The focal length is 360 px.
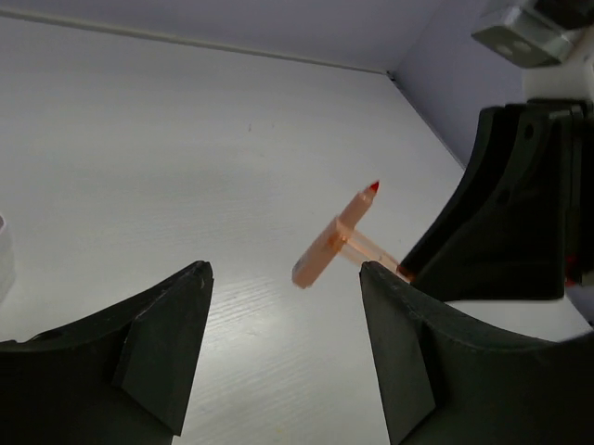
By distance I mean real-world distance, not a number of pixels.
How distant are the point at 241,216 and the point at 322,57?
0.508 meters

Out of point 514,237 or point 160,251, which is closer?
point 514,237

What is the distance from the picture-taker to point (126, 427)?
8.0 cm

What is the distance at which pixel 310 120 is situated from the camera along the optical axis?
0.598 meters

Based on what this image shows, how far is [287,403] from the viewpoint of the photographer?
12.56 inches

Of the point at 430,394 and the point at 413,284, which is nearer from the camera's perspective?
the point at 430,394

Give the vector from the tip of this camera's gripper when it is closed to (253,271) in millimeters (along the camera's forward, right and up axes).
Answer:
(234, -42, -30)

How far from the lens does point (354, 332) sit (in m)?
0.394

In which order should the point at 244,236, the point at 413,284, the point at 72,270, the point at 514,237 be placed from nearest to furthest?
the point at 514,237 < the point at 413,284 < the point at 72,270 < the point at 244,236

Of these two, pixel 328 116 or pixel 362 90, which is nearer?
pixel 328 116

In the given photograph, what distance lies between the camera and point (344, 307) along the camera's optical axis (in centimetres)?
40.8

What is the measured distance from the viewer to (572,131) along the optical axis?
0.550 ft

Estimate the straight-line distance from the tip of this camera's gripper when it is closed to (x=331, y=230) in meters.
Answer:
0.065

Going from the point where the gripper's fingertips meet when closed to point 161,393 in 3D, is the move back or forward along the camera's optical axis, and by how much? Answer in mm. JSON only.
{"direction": "back", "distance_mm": 52}

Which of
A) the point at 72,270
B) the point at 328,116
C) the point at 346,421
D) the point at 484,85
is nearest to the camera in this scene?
the point at 72,270

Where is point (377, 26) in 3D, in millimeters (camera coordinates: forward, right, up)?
(764, 164, 427)

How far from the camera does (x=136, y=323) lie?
0.084 metres

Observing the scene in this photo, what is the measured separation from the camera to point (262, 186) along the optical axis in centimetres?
46.1

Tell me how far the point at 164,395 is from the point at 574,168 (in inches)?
7.81

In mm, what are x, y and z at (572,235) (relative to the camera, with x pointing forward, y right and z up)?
(186, 141, -4)

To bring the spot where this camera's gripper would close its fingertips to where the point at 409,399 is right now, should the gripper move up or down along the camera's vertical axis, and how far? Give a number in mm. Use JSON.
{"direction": "down", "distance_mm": 25}

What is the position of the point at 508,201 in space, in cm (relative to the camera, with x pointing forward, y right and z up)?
(18.5, 10.7, 1.3)

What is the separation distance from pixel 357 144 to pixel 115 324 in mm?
580

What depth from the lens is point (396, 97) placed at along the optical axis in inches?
31.72

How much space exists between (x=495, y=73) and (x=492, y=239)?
681 mm

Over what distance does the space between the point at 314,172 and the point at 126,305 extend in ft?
1.453

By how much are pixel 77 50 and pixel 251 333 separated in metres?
0.421
